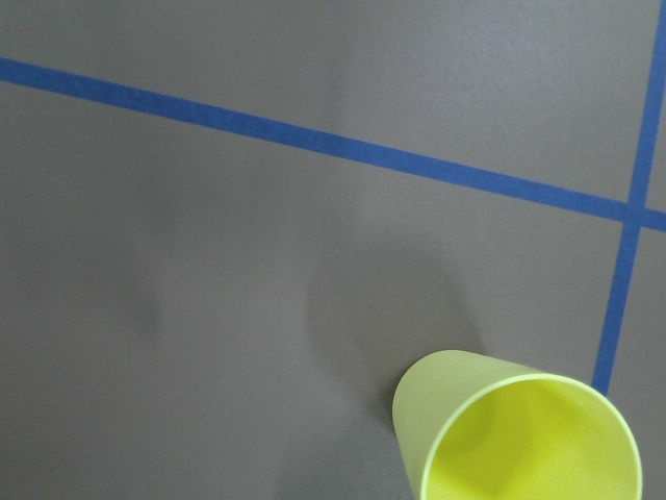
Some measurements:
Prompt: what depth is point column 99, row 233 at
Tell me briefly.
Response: About 0.221 meters.

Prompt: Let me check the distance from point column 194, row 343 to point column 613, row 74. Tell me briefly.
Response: Looks like 0.249 meters.

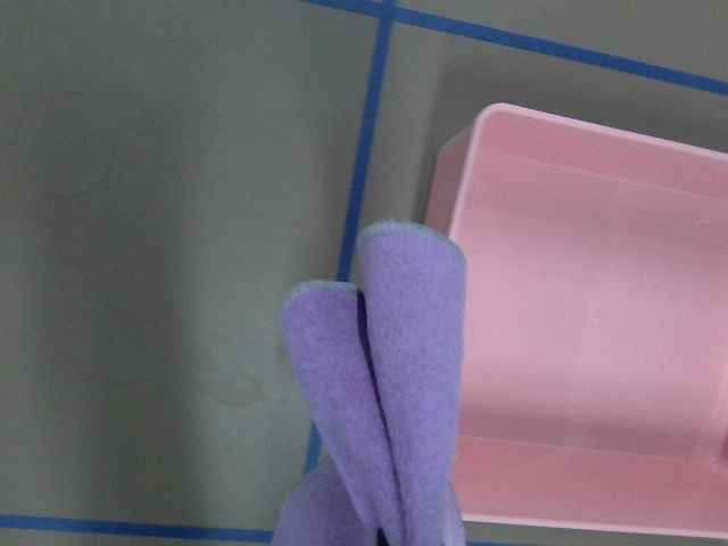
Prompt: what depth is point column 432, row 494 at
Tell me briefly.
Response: About 0.113 meters.

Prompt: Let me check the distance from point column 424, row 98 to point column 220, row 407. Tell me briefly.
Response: Looks like 0.271 meters.

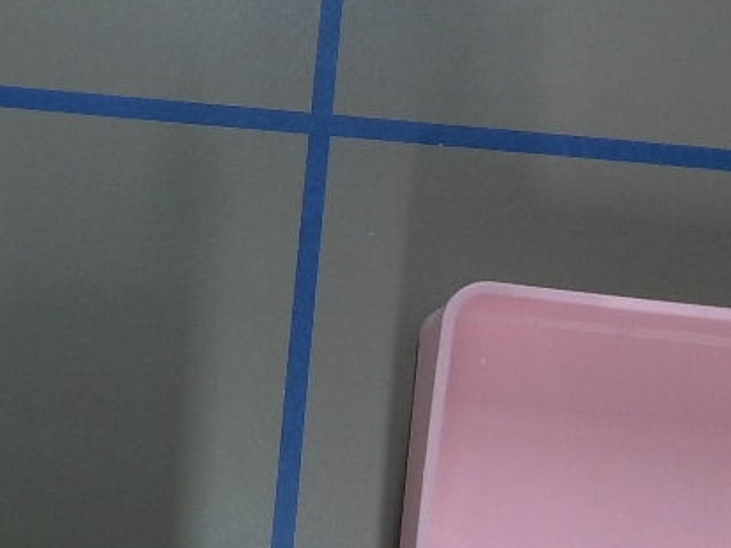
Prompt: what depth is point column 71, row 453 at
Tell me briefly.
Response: About 0.361 meters.

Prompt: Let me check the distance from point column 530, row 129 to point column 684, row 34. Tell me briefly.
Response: Looks like 0.085 meters.

